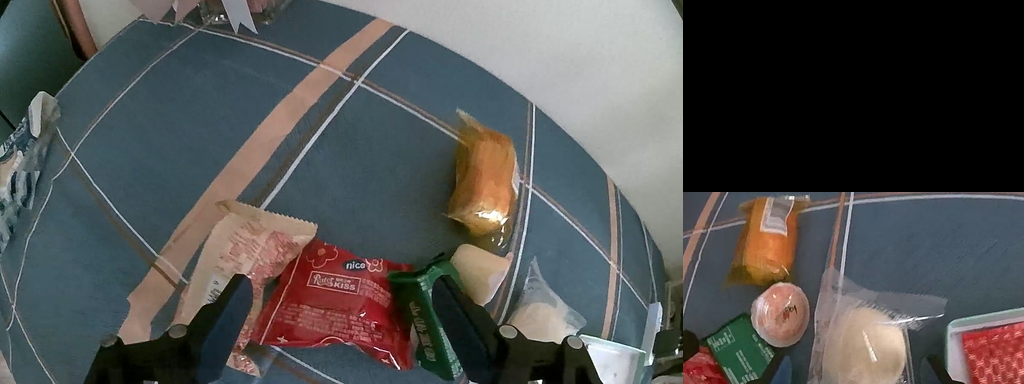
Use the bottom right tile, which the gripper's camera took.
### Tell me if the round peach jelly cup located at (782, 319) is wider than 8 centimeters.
no

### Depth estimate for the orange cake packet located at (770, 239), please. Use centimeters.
approximately 19.3 centimeters

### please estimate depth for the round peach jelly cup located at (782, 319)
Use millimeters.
approximately 183 millimeters

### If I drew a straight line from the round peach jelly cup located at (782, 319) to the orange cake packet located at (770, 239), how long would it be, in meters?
approximately 0.067 meters

